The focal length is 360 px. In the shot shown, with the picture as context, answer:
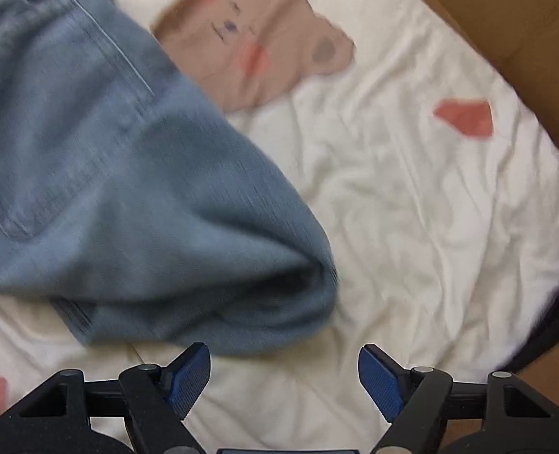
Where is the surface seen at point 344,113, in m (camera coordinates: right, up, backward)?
(0.058, 0.103, -0.311)

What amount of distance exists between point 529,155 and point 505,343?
0.206 metres

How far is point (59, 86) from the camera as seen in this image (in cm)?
20.9

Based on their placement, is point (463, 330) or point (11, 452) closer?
point (11, 452)

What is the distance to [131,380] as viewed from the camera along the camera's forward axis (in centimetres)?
8.2

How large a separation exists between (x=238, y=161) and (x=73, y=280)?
0.417 ft

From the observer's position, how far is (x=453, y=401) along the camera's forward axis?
0.076 metres

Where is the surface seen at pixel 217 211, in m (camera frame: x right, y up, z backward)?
(-0.036, 0.009, -0.210)

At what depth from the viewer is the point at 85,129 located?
21.4 cm

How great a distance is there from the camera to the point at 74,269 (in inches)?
7.72

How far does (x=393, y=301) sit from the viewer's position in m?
0.279

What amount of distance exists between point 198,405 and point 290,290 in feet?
0.365

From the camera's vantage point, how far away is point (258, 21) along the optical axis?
317 mm

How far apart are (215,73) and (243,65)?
2.7cm

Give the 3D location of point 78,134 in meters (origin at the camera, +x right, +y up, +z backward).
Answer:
(-0.136, 0.066, -0.213)

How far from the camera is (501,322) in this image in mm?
289

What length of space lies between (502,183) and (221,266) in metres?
0.291

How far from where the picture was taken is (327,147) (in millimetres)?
301

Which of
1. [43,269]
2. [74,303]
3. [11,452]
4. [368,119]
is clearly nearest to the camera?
[11,452]

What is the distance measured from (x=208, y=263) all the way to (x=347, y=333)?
129mm

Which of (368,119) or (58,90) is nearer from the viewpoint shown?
(58,90)

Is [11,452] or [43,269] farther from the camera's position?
[43,269]

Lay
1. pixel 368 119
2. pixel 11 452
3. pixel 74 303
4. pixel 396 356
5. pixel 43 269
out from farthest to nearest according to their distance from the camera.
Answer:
1. pixel 368 119
2. pixel 396 356
3. pixel 74 303
4. pixel 43 269
5. pixel 11 452
